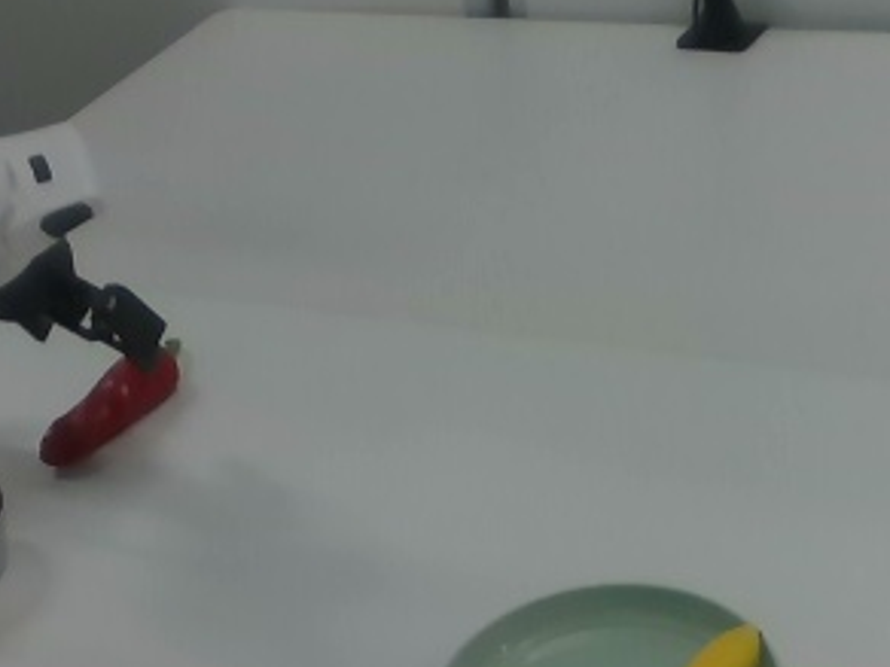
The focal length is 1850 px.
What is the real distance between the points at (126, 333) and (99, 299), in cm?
2.9
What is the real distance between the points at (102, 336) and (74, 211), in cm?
13.4
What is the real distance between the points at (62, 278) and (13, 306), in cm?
3.7
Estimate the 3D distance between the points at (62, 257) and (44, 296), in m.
0.03
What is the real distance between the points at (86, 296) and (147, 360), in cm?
8.7
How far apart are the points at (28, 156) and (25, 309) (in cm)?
10.6
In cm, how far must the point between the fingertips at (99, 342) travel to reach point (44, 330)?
4.4
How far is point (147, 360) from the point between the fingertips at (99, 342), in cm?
5.4
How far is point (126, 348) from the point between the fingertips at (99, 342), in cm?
7.2
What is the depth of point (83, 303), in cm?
123.7
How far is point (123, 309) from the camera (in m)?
1.24
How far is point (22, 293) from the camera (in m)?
1.20
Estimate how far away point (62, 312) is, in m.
1.25
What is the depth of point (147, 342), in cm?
126.7
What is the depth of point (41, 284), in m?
1.20
